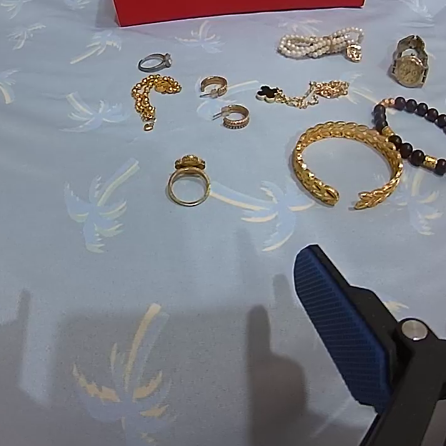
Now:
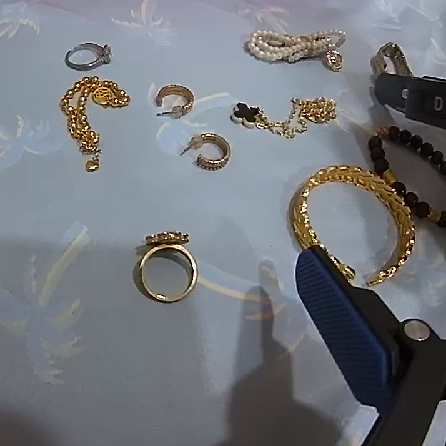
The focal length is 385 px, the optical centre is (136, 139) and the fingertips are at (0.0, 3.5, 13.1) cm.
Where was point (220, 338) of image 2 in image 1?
[221, 230]
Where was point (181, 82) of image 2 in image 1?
[219, 74]
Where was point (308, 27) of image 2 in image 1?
[332, 29]
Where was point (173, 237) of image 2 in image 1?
[194, 161]
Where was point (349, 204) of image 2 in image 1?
[346, 151]
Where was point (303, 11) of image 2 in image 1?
[335, 19]
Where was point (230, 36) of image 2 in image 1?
[267, 42]
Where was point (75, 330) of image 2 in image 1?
[119, 220]
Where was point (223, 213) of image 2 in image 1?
[238, 153]
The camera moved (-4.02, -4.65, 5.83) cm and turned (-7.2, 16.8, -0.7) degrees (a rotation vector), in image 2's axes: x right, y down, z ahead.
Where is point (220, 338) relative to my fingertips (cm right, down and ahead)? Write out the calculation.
Same point in image 1: (221, 230)
Lens distortion: too large to triangulate
Depth ≈ 11.3 cm
Right of the camera ≈ 2.8 cm
Down from the camera ≈ 6.6 cm
From the fingertips = (right, down, depth) - fingertips = (2.8, 6.6, 11.3) - (0.0, 3.5, 13.1) = (2.8, 3.1, -1.8) cm
Between the fingers? no
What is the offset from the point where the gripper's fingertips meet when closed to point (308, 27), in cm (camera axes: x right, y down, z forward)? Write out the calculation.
Same point in image 1: (332, 29)
Lens distortion: too large to triangulate
Depth ≈ 25.0 cm
Right of the camera ≈ 12.4 cm
Down from the camera ≈ -8.1 cm
From the fingertips = (right, down, depth) - fingertips = (12.4, -8.1, 25.0) - (0.0, 3.5, 13.1) = (12.4, -11.6, 11.9) cm
Between the fingers? no
